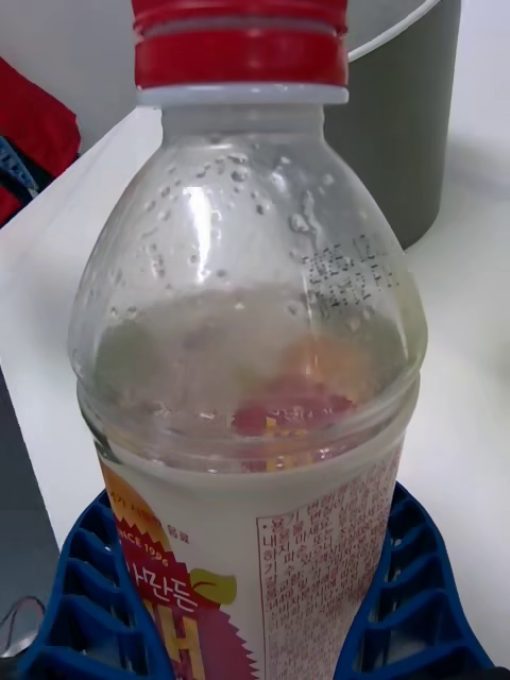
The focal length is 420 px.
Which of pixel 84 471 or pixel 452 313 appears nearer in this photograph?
pixel 452 313

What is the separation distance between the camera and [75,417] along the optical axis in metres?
0.50

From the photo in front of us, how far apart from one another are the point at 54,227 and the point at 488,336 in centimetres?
69.4

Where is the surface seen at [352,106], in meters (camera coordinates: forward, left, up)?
(0.280, -0.069, 0.160)

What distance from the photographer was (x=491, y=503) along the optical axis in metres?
0.30

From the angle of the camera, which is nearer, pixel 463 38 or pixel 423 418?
pixel 423 418

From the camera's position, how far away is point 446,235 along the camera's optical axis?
426mm

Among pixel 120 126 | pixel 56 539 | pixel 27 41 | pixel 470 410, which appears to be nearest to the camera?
pixel 470 410

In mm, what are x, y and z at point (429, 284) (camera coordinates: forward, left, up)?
(410, -176, 58)

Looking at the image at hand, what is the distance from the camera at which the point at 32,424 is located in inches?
20.60

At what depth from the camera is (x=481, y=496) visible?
0.31m

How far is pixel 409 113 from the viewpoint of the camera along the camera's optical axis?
0.985 feet

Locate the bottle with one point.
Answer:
(249, 351)

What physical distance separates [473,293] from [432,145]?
13.8 centimetres

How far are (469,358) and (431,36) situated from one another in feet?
0.80

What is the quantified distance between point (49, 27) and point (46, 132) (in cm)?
25.2

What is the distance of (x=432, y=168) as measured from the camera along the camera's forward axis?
371 millimetres

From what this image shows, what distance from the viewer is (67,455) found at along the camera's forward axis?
0.48 meters

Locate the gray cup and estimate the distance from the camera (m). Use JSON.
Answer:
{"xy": [398, 106], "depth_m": 0.291}
